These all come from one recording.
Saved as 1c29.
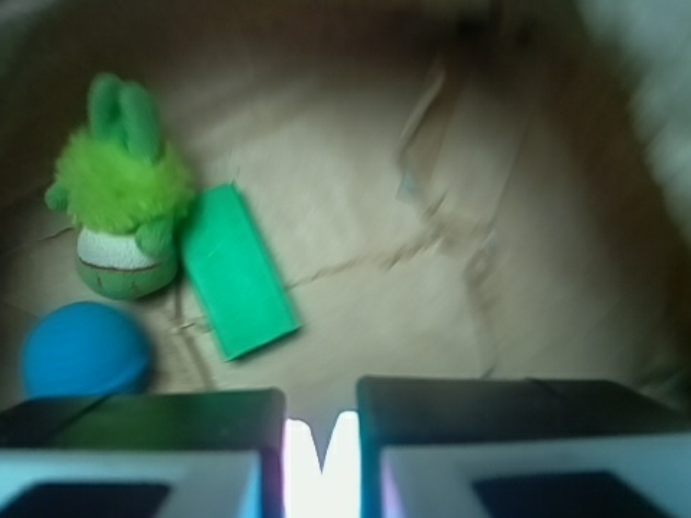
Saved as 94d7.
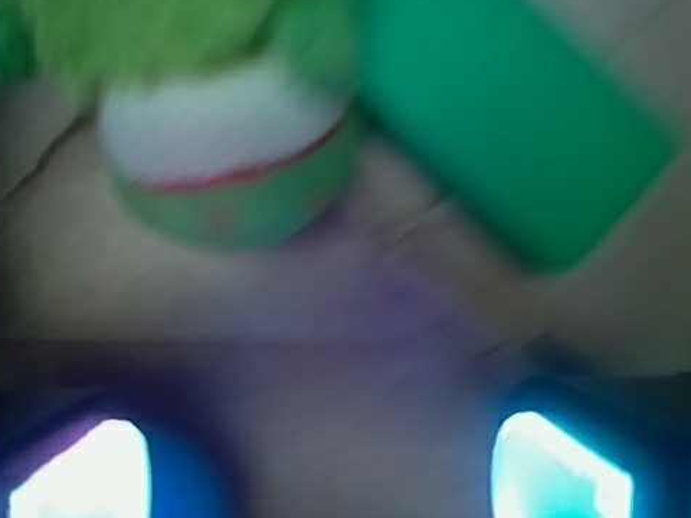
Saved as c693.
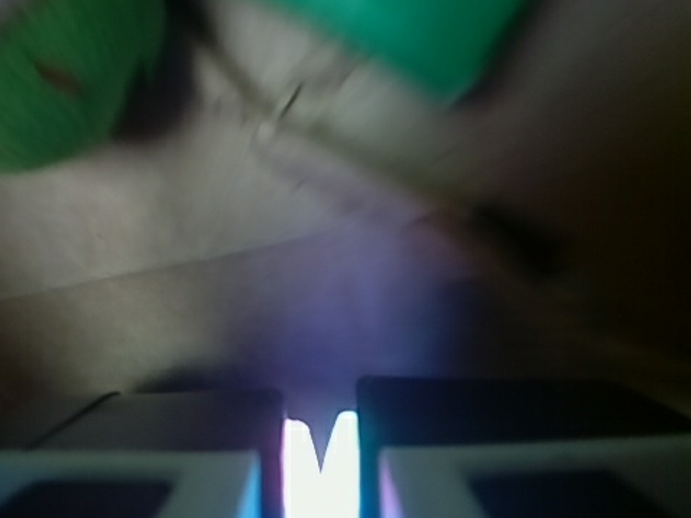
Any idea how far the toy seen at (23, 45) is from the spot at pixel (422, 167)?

The vector from the toy seen at (23, 45) to the spot at pixel (422, 167) has a length of 4.9 cm.

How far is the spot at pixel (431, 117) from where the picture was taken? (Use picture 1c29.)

The camera's distance to the spot at pixel (431, 117) comes out to 18.4 cm.

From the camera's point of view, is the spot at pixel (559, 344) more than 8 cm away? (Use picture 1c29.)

Yes.

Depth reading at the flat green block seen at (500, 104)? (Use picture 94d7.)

Measured from the camera, the flat green block seen at (500, 104) is 7.1 cm away.

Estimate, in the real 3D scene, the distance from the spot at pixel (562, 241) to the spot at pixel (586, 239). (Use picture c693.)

Measured point to point, the spot at pixel (562, 241) and the spot at pixel (586, 239) are 0.3 cm apart.

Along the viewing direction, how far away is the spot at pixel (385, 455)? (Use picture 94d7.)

The range from the camera to the spot at pixel (385, 455) is 9.2 cm.

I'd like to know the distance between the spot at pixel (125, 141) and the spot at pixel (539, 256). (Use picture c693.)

The actual distance between the spot at pixel (125, 141) and the spot at pixel (539, 256) is close to 6.4 cm.

